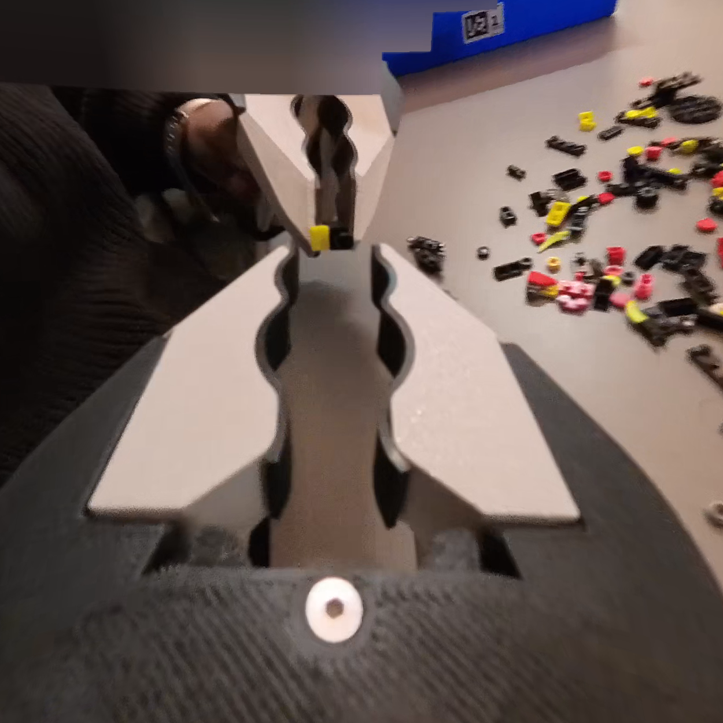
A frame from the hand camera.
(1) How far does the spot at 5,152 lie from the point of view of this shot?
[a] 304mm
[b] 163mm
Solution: [b]
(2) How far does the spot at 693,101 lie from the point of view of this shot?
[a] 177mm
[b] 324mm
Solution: [b]
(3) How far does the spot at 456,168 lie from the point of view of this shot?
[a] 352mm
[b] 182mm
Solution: [a]
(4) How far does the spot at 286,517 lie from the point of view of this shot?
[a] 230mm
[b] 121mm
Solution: [a]
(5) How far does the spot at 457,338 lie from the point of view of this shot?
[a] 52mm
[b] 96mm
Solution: [b]
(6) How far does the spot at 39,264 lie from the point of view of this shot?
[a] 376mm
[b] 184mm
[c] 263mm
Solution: [b]
